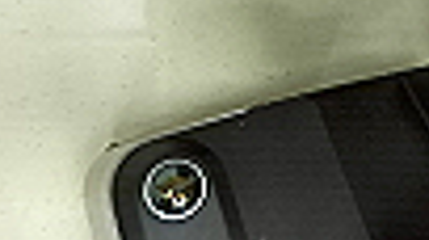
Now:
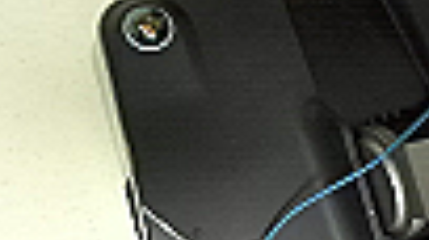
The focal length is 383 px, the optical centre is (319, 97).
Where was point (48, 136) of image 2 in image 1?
out of view
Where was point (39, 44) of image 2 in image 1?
[6, 152]
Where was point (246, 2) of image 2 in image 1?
[286, 134]
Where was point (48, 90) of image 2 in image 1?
[14, 212]
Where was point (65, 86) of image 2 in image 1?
[36, 205]
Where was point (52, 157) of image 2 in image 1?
out of view
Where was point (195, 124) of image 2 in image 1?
out of view
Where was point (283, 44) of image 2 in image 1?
[332, 186]
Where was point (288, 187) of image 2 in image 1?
out of view
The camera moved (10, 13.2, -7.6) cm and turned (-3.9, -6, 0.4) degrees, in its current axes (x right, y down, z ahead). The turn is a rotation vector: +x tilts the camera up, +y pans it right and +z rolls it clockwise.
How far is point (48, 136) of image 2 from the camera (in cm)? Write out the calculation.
Match in image 1: out of view, so can't triangulate
Estimated depth ≈ 62.1 cm
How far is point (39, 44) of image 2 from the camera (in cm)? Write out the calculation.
Match in image 1: (6, 152)
Lens distortion: small
Corrected for the turn = (6, 152) rotated by (3.9, 6, -0.4) degrees = (70, 124)
Shift in y = 124 - 44 = 80 px
Pixels from centre = 124 - 97 = 27 px
Depth = (focal length · move down - pixels from centre · move ahead) / shift = (383 · 13.2 - 27 · (-7.6)) / 80 = (5055.6 - (-205.2)) / 80 = 5260.8 / 80 = 65.8 cm
